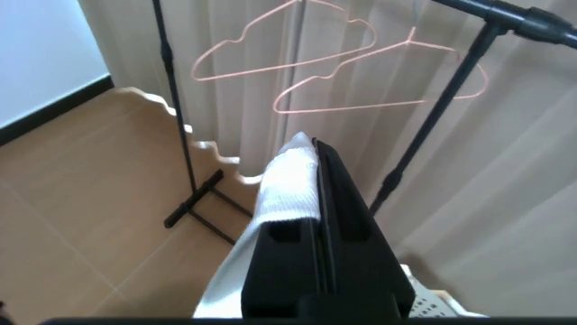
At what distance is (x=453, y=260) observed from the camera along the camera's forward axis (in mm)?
1151

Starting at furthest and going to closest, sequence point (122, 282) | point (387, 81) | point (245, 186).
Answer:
1. point (245, 186)
2. point (122, 282)
3. point (387, 81)

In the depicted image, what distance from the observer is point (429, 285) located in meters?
1.358

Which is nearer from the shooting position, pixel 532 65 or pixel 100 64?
pixel 532 65

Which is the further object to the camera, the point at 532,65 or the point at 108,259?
the point at 108,259

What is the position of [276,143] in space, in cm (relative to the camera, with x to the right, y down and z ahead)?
(-4.6, -8.6, 122.5)

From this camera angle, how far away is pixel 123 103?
1.902 m

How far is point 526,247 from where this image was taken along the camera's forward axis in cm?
91.2

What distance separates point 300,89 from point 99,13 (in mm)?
1272

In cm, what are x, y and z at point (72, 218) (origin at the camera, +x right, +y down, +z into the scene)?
(-102.8, 25.8, 138.6)

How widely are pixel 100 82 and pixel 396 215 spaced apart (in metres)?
1.920

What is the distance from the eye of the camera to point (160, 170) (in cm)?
161.2

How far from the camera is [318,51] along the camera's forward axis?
34.95 inches

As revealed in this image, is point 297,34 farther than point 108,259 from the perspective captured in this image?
No

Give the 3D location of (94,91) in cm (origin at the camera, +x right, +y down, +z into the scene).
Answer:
(-123.7, -46.3, 185.7)

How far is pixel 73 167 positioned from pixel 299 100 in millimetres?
1322

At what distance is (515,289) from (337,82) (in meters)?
0.989

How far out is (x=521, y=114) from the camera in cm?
68.1

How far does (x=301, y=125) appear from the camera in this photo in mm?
1127

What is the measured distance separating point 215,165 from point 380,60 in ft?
3.662

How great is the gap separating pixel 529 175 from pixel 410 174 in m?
0.341

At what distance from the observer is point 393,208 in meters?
1.220

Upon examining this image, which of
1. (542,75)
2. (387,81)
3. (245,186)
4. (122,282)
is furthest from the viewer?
(245,186)
